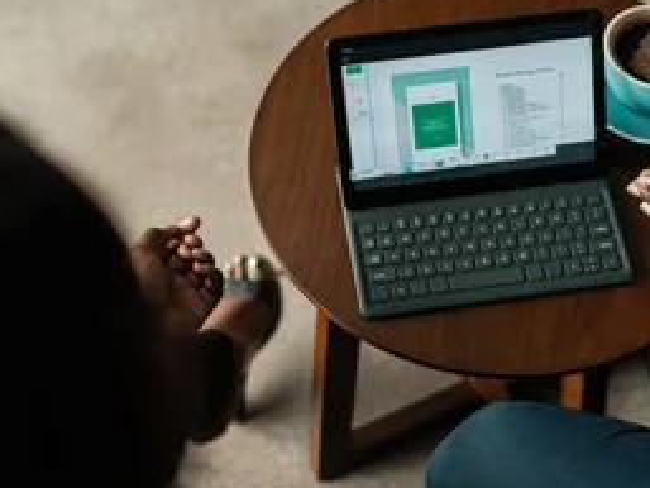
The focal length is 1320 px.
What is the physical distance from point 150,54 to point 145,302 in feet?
4.48

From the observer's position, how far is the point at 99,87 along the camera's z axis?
6.42ft

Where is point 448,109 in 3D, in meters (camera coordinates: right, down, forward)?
(0.11, -0.12, 1.22)

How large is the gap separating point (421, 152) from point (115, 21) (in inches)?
35.4

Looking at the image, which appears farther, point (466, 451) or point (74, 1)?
point (74, 1)

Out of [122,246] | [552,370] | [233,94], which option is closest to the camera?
[122,246]

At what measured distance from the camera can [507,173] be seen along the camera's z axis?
1.26 metres

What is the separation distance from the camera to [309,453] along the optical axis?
1.63m

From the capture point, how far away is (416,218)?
126cm

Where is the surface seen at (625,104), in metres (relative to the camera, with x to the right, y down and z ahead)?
(0.30, -0.14, 1.31)

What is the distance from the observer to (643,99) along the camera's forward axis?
4.21 feet

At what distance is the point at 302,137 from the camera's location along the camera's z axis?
134 cm

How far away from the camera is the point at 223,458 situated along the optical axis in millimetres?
1636

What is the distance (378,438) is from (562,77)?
57cm

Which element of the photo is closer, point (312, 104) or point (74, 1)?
point (312, 104)

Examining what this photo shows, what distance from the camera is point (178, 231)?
1292 mm

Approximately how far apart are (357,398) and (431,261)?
483 mm

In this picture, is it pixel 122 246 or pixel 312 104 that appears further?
pixel 312 104

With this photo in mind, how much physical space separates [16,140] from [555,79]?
697 millimetres

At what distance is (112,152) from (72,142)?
6 cm

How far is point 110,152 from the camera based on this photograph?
1889mm

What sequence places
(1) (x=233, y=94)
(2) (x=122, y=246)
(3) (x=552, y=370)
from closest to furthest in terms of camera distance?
(2) (x=122, y=246)
(3) (x=552, y=370)
(1) (x=233, y=94)

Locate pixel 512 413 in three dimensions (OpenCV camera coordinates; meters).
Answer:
(0.18, 0.16, 1.25)
